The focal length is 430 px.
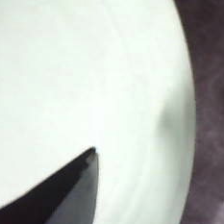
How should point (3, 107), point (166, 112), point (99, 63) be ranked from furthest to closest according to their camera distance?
point (3, 107), point (99, 63), point (166, 112)

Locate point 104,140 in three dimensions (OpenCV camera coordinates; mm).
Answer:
(-3, 11, 172)

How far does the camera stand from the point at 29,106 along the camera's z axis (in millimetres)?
184

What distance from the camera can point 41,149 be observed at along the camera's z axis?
0.604ft

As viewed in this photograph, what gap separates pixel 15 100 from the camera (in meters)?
0.187

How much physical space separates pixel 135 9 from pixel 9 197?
0.323 feet

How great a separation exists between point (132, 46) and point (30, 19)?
0.157 ft

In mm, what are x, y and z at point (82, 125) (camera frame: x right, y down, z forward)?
(-12, 5, 175)

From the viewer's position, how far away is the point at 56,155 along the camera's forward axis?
182mm

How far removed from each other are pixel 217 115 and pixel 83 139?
5.5 cm

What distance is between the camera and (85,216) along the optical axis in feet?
0.384

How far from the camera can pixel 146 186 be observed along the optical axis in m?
0.159

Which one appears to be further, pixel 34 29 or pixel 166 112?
pixel 34 29

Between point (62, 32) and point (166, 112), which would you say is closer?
point (166, 112)

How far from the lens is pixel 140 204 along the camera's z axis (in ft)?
0.528

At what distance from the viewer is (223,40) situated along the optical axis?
148mm

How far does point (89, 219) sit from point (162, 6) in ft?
0.218
